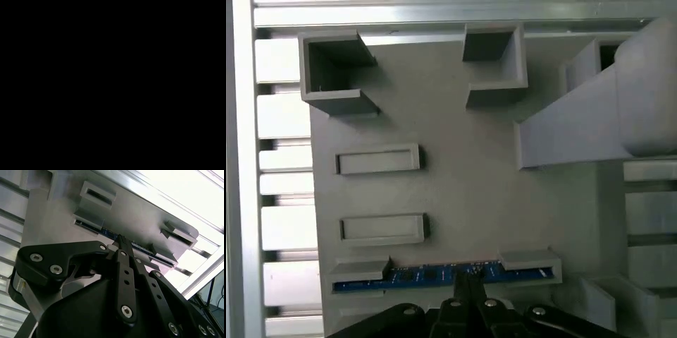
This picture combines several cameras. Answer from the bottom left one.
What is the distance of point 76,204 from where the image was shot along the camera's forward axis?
6.68 inches

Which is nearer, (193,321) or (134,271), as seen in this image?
(193,321)

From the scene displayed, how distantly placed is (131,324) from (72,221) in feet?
0.420

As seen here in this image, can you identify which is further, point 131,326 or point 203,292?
point 203,292

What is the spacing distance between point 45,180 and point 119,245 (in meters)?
0.108

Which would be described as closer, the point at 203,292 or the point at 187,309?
the point at 187,309

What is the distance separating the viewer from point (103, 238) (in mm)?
191

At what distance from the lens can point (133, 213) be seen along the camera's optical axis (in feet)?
0.569

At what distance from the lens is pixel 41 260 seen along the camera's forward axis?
7.7 cm

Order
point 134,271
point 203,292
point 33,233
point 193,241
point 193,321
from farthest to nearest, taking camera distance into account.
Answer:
point 203,292
point 33,233
point 193,241
point 134,271
point 193,321

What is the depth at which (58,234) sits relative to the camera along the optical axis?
190 millimetres

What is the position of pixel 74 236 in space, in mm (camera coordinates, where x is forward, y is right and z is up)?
(191, -52, 23)

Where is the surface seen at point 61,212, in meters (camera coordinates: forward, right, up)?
(0.175, -0.064, 0.052)

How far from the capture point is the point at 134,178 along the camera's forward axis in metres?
0.159

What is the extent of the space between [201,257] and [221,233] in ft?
0.137

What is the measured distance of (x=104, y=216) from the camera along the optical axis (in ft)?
0.578

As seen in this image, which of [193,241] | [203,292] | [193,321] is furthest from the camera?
[203,292]

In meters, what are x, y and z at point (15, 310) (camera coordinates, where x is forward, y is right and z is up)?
(0.283, -0.199, -0.120)

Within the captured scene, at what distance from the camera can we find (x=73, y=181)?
157 mm

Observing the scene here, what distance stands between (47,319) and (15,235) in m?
0.193

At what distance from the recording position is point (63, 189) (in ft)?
0.495

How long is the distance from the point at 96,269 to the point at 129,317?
0.057m

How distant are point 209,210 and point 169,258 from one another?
79mm
